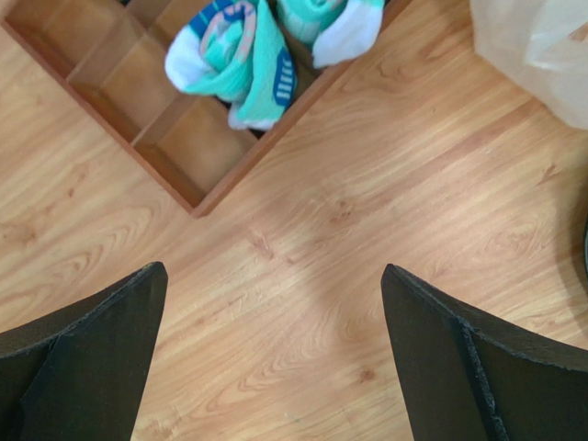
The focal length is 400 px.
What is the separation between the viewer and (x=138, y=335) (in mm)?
118

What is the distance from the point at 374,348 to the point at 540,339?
33.1cm

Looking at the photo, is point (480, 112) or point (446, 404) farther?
point (480, 112)

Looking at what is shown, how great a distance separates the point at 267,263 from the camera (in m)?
0.400

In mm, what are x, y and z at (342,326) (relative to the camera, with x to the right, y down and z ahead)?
(48, 107, 402)

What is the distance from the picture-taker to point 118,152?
15.72 inches

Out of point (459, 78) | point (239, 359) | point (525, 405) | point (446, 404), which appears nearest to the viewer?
point (525, 405)

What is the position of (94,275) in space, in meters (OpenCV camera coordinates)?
(-0.213, 0.058, 0.410)

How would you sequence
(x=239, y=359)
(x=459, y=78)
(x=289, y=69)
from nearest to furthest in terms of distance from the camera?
(x=289, y=69), (x=459, y=78), (x=239, y=359)

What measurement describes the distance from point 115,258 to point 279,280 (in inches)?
6.88

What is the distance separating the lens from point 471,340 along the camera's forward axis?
0.085 m

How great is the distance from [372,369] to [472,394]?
0.343 metres

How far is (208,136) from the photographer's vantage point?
0.390 meters

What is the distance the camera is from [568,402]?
5.7 centimetres

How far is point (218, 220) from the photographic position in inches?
15.73

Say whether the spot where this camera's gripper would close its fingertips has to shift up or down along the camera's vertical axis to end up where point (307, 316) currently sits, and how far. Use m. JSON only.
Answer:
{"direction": "down", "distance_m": 0.078}

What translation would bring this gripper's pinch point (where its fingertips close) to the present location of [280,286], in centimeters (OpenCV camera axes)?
(-0.6, 4.7, 25.3)

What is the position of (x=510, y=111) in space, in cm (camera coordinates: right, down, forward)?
(20.2, -10.2, 37.9)

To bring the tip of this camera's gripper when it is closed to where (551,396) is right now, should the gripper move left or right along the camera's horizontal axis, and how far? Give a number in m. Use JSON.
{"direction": "right", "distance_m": 0.046}

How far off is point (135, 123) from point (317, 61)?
0.642 feet

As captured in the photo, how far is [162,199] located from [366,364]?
0.267m

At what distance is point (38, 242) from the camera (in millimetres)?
411

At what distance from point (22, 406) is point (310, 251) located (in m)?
0.339

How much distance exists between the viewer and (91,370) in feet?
0.288

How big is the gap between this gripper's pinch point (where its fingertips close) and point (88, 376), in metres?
0.075

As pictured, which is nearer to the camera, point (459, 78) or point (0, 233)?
point (459, 78)
